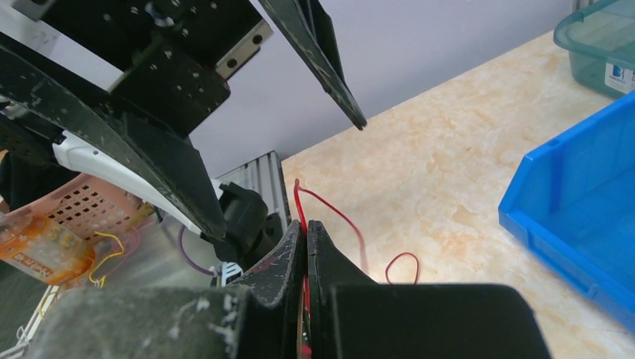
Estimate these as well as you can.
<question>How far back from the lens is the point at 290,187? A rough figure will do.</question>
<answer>about 0.64 m</answer>
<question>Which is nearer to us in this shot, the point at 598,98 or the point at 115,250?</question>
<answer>the point at 598,98</answer>
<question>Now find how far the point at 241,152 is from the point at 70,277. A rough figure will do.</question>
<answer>about 0.45 m</answer>
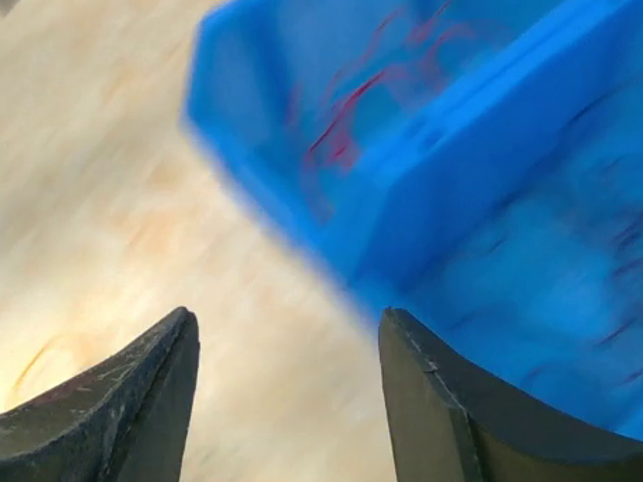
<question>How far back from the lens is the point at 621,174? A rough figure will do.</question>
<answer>about 0.37 m</answer>
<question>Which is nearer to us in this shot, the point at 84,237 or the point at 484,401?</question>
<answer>the point at 484,401</answer>
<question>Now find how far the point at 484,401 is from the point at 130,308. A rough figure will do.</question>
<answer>about 0.33 m</answer>
